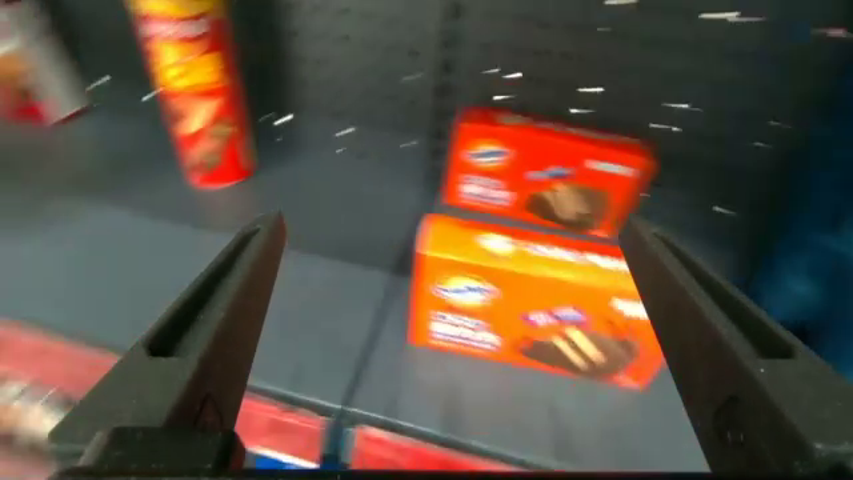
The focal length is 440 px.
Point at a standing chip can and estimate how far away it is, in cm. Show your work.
Position in the image: (200, 99)
Endpoints: (158, 99), (236, 74)
Size in pixels = sqrt((236 - 158)**2 + (99 - 74)**2) = 82 px
Physical size ~ 7.4 cm
Distance from the camera = focal length * physical size / size in pixels = 440 * 7.4 / 82 = 39.7 cm
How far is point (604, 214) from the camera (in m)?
0.471
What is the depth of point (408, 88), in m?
0.458
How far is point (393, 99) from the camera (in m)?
0.468
